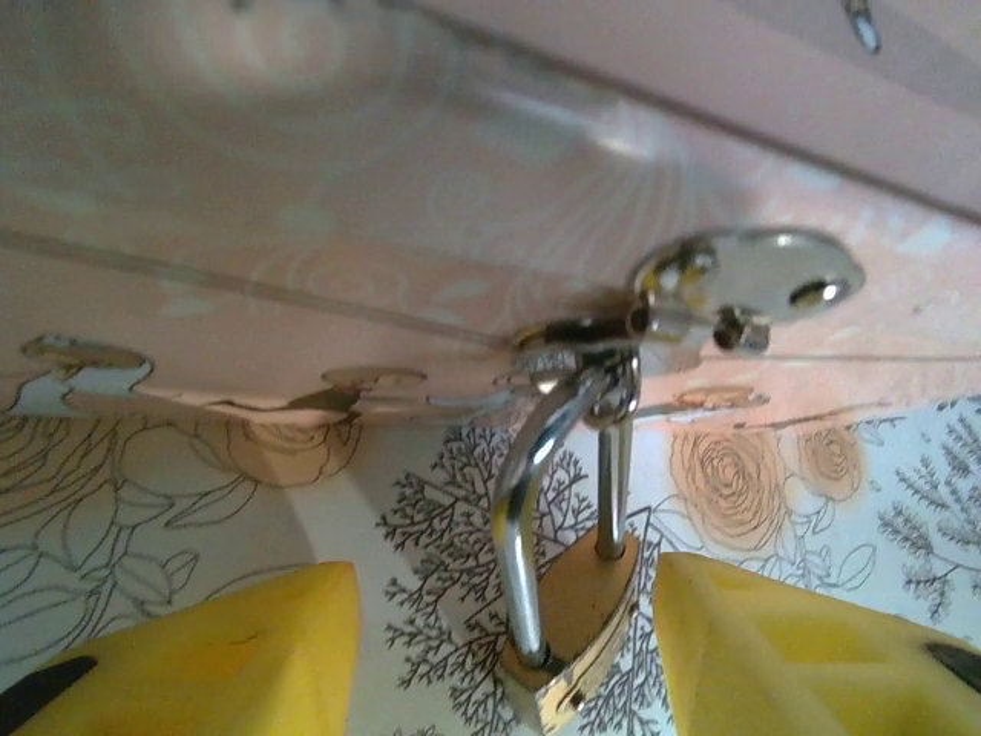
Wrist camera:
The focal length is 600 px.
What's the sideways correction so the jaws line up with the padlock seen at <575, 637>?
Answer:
Something like 1.0cm to the right.
